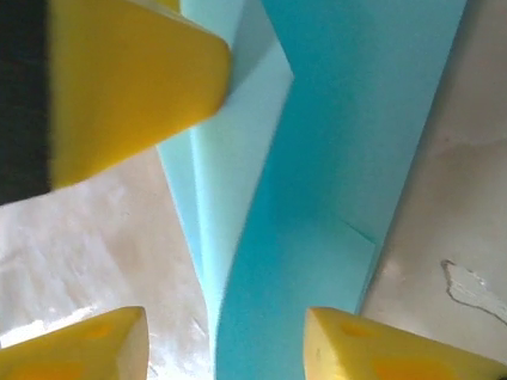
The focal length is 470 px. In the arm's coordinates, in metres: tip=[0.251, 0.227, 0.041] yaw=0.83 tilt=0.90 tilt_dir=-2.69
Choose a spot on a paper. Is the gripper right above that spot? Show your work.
Paper: at (367, 41)
Spot straight below the gripper: (322, 286)
Error right in the image ≈ 0.009 m
Error up in the image ≈ 0.057 m
Image right, in the arm's axes = (cos(yaw), sin(yaw)) = (cos(0.83), sin(0.83)) = (0.675, 0.738)
Image up, in the arm's axes = (-sin(yaw), cos(yaw)) = (-0.738, 0.675)
Move = error right · image right + error up · image up = 0.009 · (0.675, 0.738) + 0.057 · (-0.738, 0.675) = (-0.036, 0.045) m
Target = tip + move = (0.251, 0.227) + (-0.036, 0.045) = (0.215, 0.272) m
Length of the move = √((-0.036)² + 0.045²) = 0.058 m
Lined up (within 0.02 m)? 0.058 ≥ 0.02, so no
